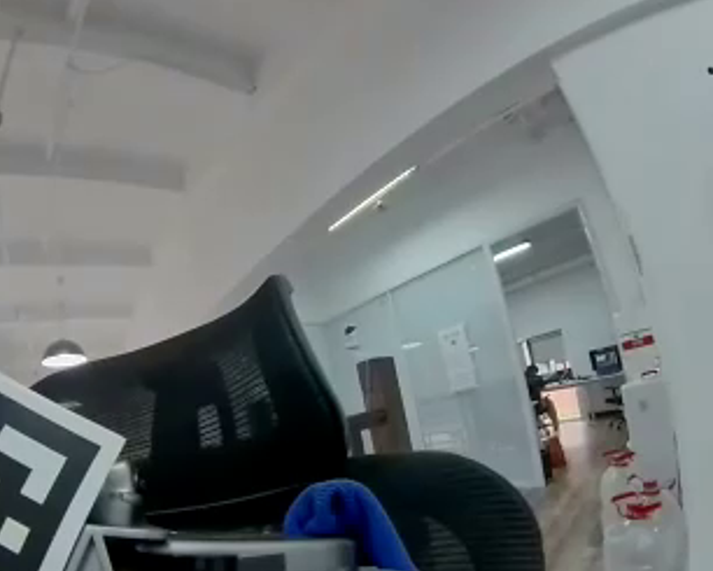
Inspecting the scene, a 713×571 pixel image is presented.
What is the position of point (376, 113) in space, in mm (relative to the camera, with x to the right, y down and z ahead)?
(96, -865, 1800)

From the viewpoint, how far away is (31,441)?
3.39 inches

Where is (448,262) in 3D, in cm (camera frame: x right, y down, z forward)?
(92.0, -25.4, 361.0)

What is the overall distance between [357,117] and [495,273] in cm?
201.6

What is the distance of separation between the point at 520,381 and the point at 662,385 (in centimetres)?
138.7

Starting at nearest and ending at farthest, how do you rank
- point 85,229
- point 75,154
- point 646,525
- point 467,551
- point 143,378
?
point 467,551 < point 143,378 < point 646,525 < point 75,154 < point 85,229

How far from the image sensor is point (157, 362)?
0.284 m

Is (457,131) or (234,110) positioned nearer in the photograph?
(457,131)

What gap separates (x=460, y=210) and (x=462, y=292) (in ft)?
2.621

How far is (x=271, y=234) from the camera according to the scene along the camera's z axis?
2371mm

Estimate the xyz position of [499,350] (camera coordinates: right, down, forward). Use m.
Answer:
(1.333, 0.554, 3.121)

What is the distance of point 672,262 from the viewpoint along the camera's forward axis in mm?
905

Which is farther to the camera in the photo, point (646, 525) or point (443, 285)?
point (443, 285)

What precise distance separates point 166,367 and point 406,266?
3.700 metres

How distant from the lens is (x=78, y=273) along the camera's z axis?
12.645 feet

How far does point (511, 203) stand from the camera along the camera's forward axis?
3.191m

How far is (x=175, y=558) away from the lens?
0.093 meters

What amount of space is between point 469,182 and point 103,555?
12.310ft

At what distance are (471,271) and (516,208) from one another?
0.709 meters

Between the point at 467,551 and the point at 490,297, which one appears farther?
the point at 490,297

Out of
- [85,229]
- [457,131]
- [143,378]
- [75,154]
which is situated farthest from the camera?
[85,229]

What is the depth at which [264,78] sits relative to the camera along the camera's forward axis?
261.8cm

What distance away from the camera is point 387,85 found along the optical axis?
176.8cm
